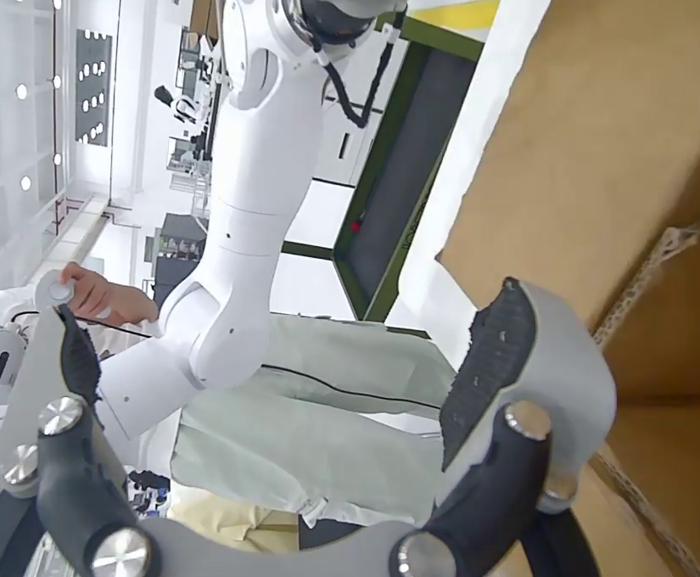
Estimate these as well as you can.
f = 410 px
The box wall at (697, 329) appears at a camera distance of 19 cm.
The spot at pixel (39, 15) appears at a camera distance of 520 cm.
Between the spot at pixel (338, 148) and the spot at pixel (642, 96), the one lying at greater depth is the spot at pixel (338, 148).
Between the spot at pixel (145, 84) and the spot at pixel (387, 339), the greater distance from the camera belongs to the spot at pixel (145, 84).
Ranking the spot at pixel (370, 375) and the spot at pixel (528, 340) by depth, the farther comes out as the spot at pixel (370, 375).
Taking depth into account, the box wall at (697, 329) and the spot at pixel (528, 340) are 15 cm apart.
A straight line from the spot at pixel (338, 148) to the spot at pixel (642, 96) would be 171 cm long.
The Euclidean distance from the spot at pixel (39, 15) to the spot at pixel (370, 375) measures 775 cm.
